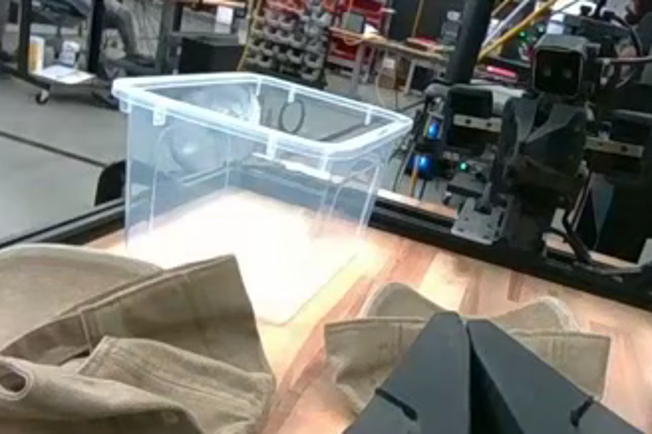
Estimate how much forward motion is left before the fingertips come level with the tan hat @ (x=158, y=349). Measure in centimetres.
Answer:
19.9 centimetres.
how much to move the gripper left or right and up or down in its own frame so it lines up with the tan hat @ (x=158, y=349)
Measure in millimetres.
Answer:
Left by 145 millimetres, down by 117 millimetres.
